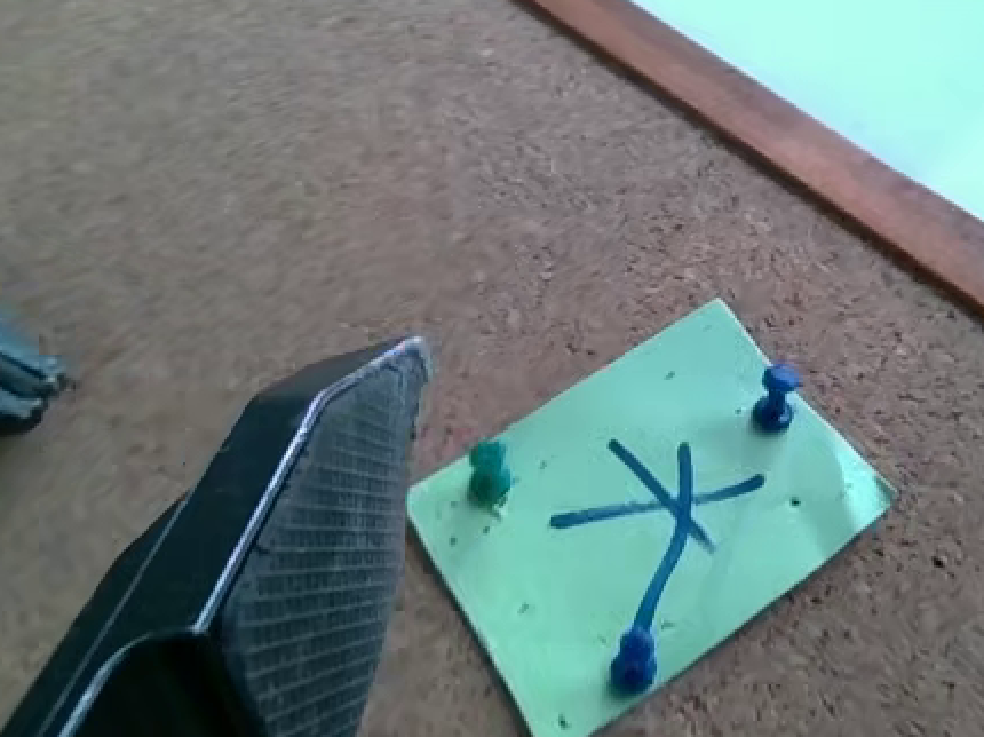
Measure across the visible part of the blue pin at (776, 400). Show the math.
Actual span ≈ 1.3 cm
Endpoints: (768, 430), (787, 364)
Apparent span = √((787 − 768)² + (430 − 364)²) = 69 px
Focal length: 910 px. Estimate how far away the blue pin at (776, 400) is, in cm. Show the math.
Distance from the camera = focal length × actual span / apparent span = 910 × 1.3 / 69 = 17.1 cm
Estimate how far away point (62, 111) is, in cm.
21.9
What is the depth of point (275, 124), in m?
0.216
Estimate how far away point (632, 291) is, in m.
0.189
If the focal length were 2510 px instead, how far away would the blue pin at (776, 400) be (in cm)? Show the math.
Distance from the camera = focal length × actual span / apparent span = 2510 × 1.3 / 69 = 47.3 cm
